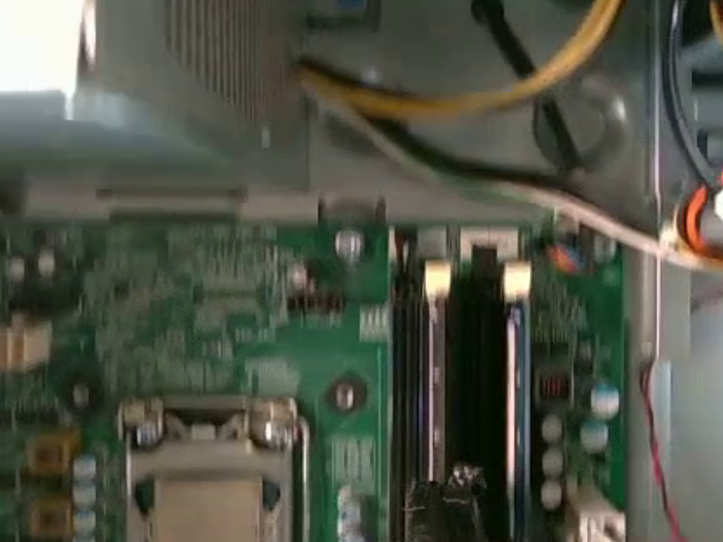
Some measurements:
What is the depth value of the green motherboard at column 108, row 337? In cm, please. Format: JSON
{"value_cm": 20.1}
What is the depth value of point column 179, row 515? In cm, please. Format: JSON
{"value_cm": 19.7}
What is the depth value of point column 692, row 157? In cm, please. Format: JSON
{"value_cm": 13.5}
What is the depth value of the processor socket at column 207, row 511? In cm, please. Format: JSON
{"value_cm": 19.7}
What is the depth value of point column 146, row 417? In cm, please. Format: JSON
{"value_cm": 19.8}
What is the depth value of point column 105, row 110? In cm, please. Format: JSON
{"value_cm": 6.8}
